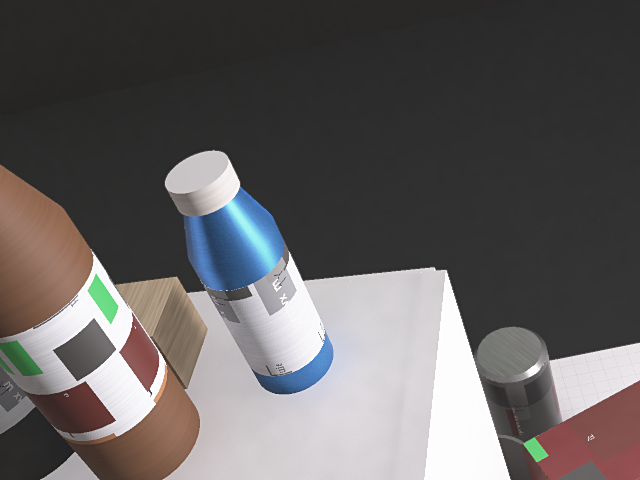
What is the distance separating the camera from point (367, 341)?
1.389ft

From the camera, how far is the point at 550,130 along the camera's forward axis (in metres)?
2.35

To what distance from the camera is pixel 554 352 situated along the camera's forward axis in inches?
68.96

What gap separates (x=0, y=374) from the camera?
1.275 ft

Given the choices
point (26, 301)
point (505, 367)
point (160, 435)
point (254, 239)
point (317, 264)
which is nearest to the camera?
point (26, 301)

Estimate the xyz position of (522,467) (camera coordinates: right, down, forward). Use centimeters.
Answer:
(17.3, 19.4, 68.9)

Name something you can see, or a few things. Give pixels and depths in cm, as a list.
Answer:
- can (517,382): 71.0 cm

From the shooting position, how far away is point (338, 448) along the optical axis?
37.8cm

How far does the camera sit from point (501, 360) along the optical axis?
727mm

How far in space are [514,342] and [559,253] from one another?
129.9 cm

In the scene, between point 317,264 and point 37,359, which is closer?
point 37,359

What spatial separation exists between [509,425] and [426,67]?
2.26m

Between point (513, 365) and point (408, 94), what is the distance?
213.7 centimetres

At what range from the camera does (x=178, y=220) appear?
8.629 ft

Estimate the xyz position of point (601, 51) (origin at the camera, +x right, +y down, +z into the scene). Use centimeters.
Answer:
(90.2, -60.4, 258.0)

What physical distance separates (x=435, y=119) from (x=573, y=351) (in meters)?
1.07

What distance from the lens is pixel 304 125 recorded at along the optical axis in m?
2.83

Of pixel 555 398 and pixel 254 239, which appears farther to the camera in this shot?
pixel 555 398
